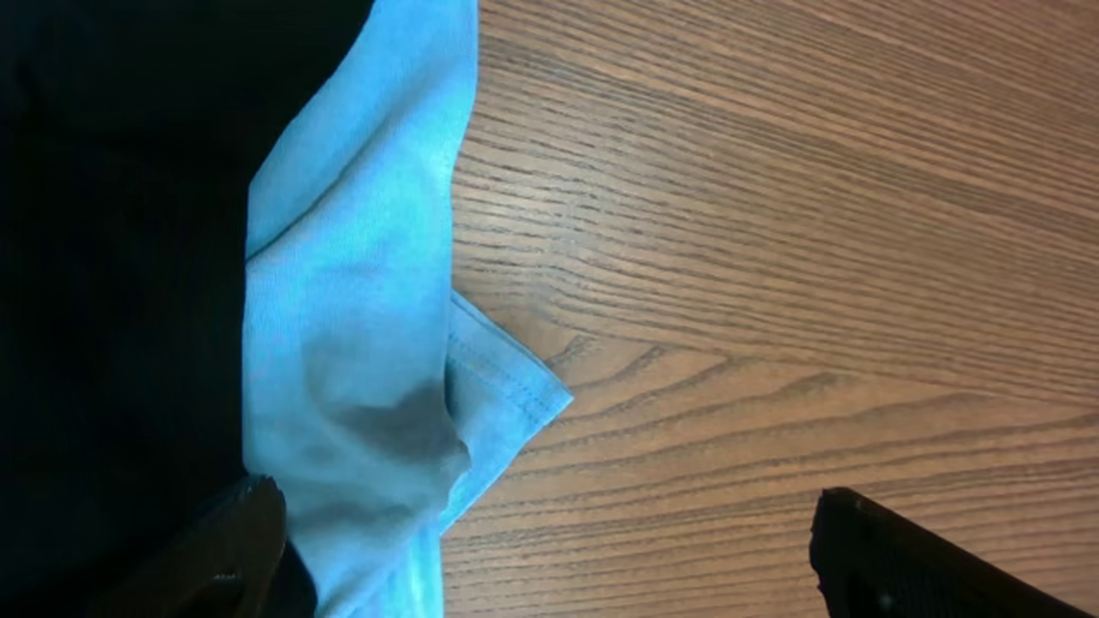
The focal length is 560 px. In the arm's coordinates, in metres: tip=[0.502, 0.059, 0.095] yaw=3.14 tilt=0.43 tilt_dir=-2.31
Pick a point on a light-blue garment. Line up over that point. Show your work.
Light-blue garment: at (399, 395)
Going straight down, the gripper lands at: (466, 373)
Offset right in the picture: about -0.022 m
Offset up in the picture: about -0.004 m
Picture right, in the arm's axes = (cos(yaw), sin(yaw)) = (cos(3.14), sin(3.14)) = (-1.000, 0.002)
Picture up, in the arm's axes = (-sin(yaw), cos(yaw)) = (-0.002, -1.000)
Move = offset right * picture right + offset up * picture up = -0.022 * (-1.000, 0.002) + (-0.004) * (-0.002, -1.000) = (0.022, 0.004) m
Target = tip + move = (0.502, 0.059) + (0.022, 0.004) = (0.524, 0.063) m
Length of the move = sqrt(0.022^2 + 0.004^2) = 0.022 m
Lined up to begin with (within 0.02 m)? 0.022 >= 0.02, so no
